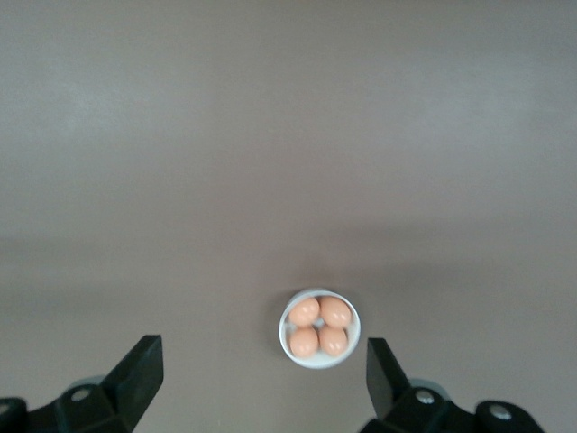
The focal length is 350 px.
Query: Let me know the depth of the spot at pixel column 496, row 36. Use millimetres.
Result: Maybe 498 mm.
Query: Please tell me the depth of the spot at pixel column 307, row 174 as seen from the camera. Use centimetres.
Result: Maybe 50.6 cm.
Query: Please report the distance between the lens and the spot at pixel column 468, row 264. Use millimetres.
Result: The camera is 558 mm from the spot at pixel column 468, row 264.
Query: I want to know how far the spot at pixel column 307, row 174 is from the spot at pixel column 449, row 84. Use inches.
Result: Approximately 9.6 in.
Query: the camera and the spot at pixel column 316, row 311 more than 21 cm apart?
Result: yep
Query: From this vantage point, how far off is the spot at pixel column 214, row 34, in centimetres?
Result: 46.0 cm, roughly.
